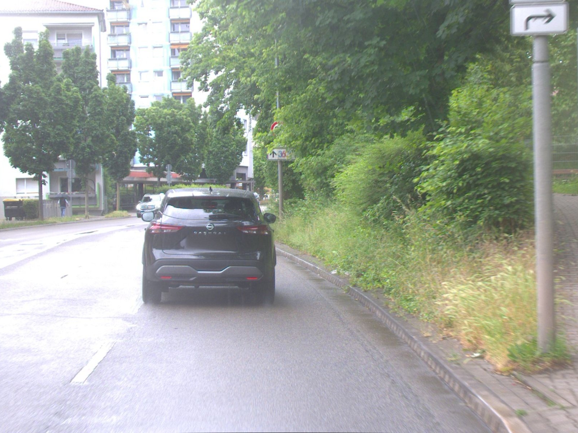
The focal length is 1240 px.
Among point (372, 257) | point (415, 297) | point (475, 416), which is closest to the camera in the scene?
point (475, 416)

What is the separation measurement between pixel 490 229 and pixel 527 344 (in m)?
4.61

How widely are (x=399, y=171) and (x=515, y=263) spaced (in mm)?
8422

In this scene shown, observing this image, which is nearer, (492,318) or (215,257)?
(492,318)

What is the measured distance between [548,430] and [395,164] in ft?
46.1

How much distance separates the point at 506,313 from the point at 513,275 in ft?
5.79

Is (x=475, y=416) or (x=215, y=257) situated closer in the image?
(x=475, y=416)

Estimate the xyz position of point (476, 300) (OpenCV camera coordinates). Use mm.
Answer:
(1663, 742, 10998)

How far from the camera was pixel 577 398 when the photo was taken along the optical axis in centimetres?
817

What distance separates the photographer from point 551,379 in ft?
29.4

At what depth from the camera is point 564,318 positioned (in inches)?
438

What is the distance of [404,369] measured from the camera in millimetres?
10739

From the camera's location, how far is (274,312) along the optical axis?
52.5 feet

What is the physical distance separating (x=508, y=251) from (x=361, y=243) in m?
9.33

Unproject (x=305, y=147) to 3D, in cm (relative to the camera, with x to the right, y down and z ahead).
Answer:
(52, -217, 3894)

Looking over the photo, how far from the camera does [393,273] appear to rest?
17.9 metres

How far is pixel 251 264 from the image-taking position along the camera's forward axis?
15.9 metres

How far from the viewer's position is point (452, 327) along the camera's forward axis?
12615 millimetres

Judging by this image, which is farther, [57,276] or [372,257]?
[57,276]

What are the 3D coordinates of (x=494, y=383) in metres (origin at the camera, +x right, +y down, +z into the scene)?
(1.54, 1.24, 9.30)

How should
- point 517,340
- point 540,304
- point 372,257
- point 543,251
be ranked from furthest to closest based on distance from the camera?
point 372,257, point 543,251, point 540,304, point 517,340

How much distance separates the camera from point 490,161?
1429 cm

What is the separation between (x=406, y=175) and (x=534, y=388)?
12372 millimetres
